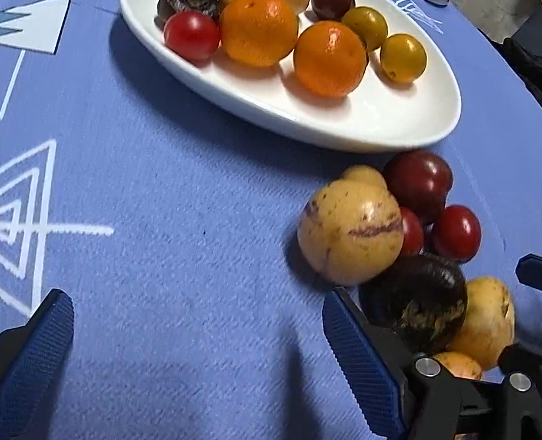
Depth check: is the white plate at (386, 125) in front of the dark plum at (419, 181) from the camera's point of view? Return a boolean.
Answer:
False
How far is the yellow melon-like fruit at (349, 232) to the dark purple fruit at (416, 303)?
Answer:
4.4 cm.
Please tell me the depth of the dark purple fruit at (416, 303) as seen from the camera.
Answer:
14.1 cm.
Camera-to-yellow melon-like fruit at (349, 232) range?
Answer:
13.6 cm.
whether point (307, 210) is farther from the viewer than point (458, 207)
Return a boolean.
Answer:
False
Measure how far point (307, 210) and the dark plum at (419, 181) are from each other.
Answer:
6.7 cm.
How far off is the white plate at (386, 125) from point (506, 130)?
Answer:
20.2 cm.
